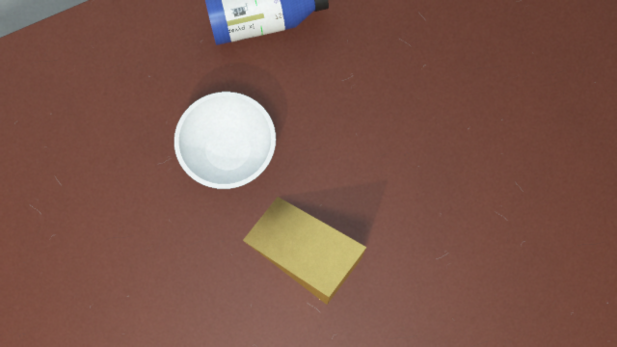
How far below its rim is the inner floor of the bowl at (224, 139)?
2.8 centimetres
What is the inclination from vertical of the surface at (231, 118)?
46 deg
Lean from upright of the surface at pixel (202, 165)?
45 deg
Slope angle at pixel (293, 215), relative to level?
34 deg
